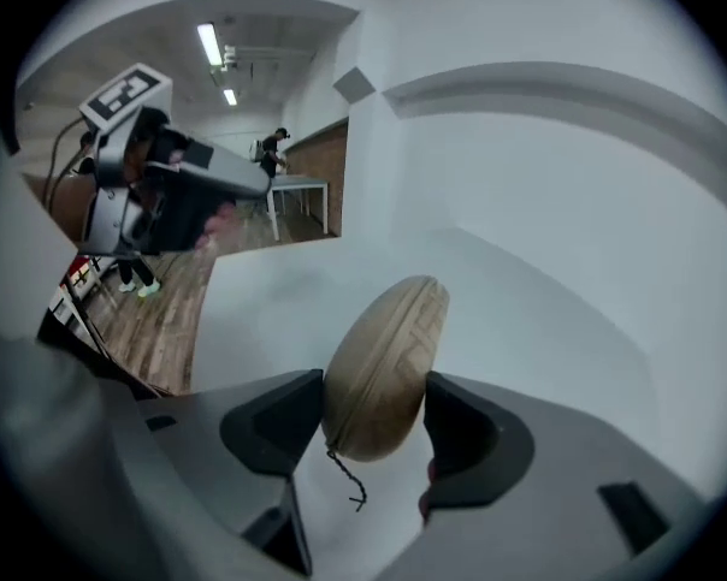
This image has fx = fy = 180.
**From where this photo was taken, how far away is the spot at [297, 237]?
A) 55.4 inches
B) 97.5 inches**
B

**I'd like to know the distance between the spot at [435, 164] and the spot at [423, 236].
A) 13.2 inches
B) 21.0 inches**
B

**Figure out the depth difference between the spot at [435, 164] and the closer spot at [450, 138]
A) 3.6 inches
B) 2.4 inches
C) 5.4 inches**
C

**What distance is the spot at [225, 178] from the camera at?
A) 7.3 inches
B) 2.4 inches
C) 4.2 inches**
C

